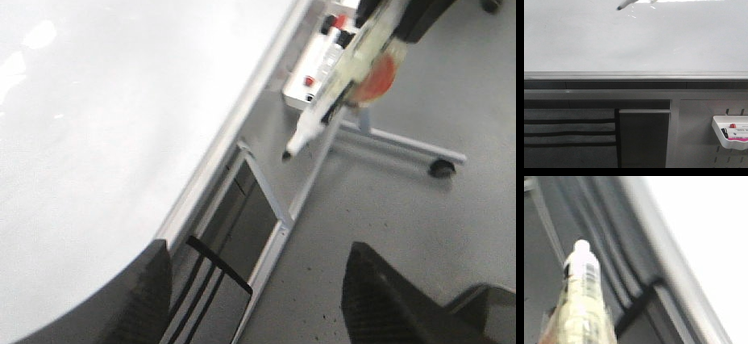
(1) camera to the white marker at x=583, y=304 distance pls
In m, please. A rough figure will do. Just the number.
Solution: 0.13
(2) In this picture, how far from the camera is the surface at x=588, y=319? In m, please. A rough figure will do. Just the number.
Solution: 0.12
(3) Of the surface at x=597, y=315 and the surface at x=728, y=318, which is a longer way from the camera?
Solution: surface at x=728, y=318
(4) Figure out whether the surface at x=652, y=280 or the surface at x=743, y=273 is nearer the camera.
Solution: surface at x=743, y=273
